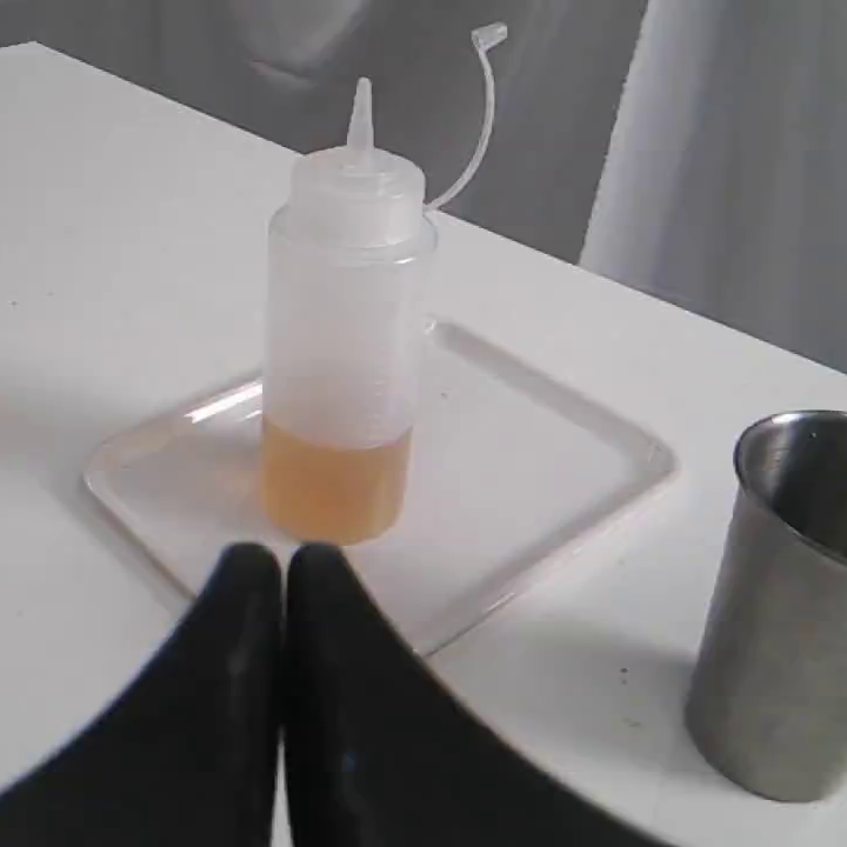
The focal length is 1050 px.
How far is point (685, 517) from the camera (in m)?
0.525
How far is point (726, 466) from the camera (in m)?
0.561
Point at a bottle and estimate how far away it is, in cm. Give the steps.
Pixel: (352, 227)
Edge pixels: (270, 251), (424, 287)
Size in pixels = √((424 - 270)² + (287 - 251)²) = 158 px
True size ≈ 6.5 cm
Distance from the camera = focal length × true size / size in pixels = 1050 × 6.5 / 158 = 43.2 cm
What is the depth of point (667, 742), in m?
0.411
